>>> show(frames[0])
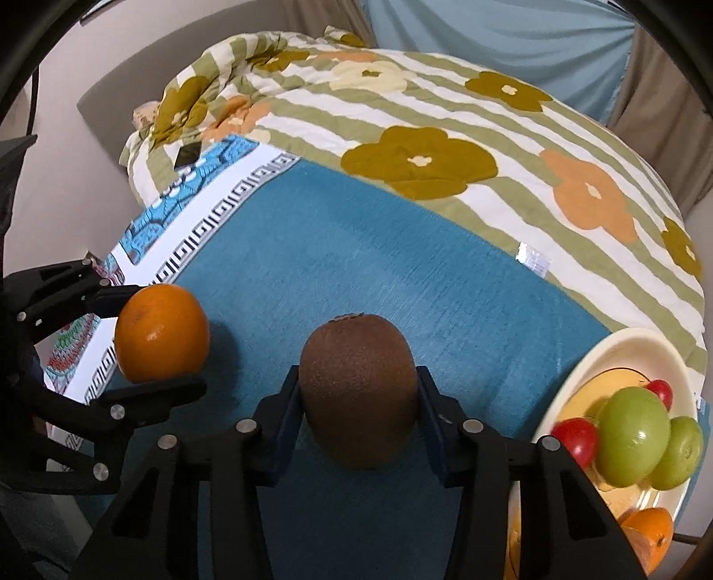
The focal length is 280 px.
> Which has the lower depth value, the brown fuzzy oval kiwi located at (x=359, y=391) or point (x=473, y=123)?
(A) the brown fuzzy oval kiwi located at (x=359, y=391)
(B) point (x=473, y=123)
A
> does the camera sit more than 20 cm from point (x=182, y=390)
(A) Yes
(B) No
B
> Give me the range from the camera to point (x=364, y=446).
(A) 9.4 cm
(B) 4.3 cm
A
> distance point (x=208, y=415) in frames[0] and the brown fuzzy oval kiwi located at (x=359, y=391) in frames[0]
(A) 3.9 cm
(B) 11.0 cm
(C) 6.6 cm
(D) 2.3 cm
B
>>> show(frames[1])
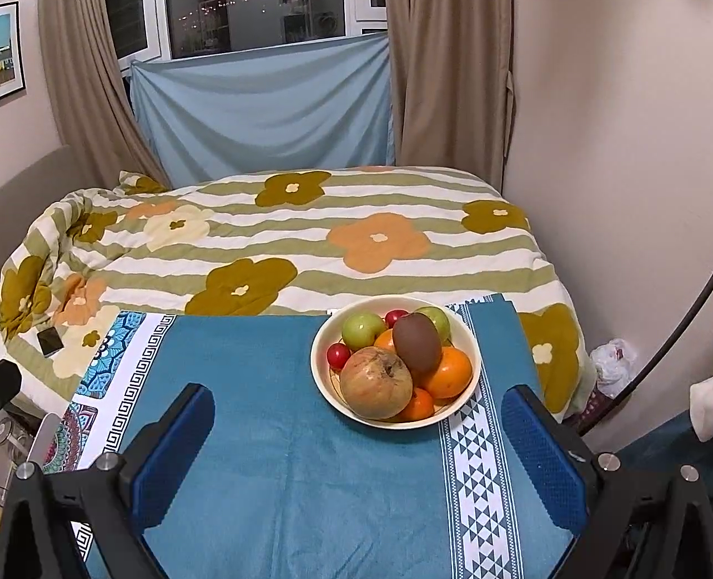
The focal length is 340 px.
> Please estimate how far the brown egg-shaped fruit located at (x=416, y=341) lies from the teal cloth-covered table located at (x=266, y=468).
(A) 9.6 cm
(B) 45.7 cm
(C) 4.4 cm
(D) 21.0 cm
D
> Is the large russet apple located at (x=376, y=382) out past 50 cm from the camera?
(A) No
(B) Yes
A
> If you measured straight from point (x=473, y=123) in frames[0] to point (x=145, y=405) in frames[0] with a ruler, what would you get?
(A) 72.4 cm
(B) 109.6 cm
A
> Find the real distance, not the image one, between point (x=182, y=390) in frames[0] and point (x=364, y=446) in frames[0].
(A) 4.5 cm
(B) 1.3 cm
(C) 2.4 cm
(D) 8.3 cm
D
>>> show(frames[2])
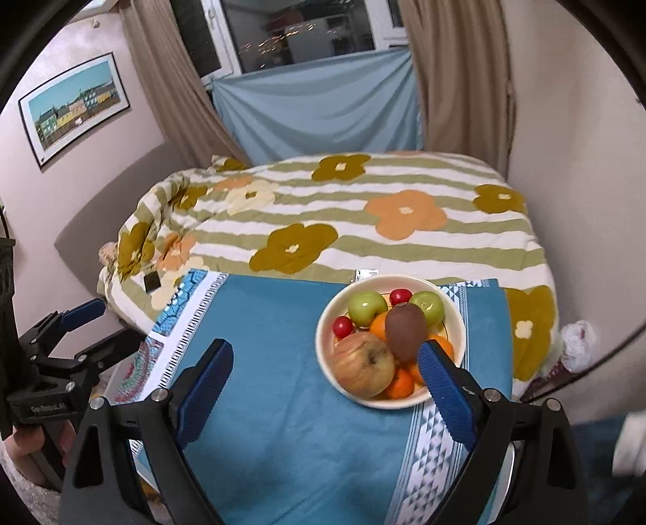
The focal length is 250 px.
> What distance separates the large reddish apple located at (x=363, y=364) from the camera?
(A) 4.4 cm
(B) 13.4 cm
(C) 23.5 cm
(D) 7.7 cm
C
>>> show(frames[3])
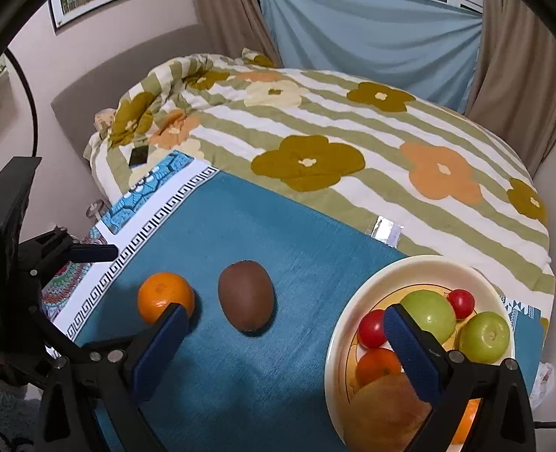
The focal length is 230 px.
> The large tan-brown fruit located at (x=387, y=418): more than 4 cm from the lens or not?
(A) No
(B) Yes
B
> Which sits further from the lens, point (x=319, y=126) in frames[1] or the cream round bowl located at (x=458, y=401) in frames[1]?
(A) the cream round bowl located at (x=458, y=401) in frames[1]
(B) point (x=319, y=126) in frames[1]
B
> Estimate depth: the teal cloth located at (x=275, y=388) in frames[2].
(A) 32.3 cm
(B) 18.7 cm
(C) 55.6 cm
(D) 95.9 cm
A
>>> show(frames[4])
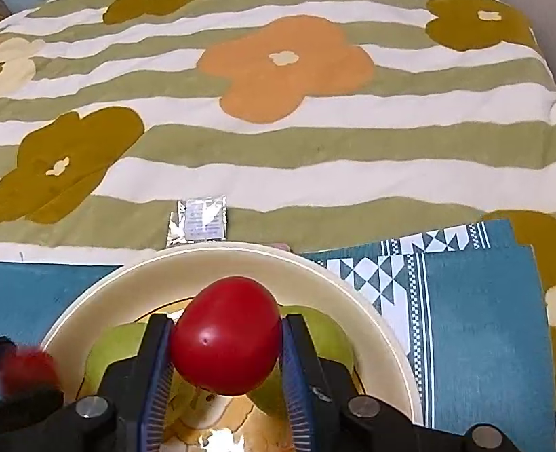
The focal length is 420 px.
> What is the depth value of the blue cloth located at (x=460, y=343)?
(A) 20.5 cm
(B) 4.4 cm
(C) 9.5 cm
A
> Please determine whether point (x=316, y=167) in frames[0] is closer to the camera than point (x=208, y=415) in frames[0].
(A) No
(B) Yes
A
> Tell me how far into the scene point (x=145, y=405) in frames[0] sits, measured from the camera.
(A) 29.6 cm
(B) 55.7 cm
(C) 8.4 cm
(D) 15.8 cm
C
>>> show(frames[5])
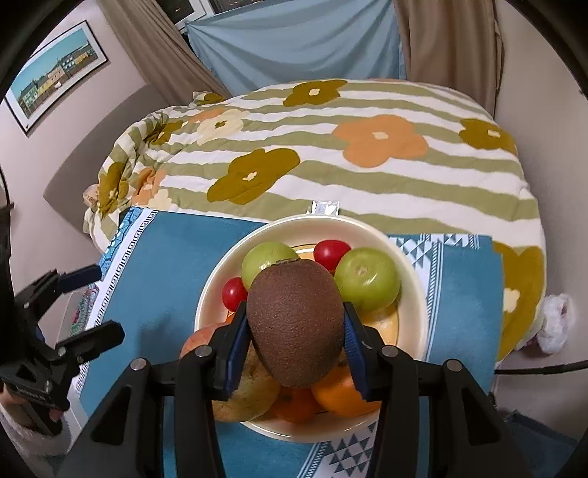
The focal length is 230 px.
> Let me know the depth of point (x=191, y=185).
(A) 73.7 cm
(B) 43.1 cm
A
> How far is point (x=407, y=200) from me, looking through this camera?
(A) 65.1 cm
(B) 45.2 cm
B
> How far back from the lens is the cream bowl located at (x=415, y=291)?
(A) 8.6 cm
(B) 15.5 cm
B
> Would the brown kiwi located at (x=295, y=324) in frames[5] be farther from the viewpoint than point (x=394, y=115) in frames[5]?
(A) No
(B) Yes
A
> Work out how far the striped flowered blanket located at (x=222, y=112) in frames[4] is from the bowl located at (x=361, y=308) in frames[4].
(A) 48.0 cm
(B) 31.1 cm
A
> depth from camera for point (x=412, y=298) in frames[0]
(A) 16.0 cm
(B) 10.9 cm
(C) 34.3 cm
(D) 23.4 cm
A
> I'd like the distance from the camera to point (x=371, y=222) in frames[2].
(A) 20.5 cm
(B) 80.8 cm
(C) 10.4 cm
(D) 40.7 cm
B
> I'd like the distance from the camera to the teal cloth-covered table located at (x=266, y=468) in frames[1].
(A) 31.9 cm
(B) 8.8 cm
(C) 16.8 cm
A
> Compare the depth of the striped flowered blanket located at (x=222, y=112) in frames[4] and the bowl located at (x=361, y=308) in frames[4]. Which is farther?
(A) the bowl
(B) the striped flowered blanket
B
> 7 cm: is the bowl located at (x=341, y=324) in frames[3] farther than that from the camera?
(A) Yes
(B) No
A
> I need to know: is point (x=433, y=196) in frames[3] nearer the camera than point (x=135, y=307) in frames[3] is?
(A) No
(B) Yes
A
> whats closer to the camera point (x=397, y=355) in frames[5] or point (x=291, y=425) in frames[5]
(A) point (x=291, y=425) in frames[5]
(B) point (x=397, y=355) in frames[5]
B
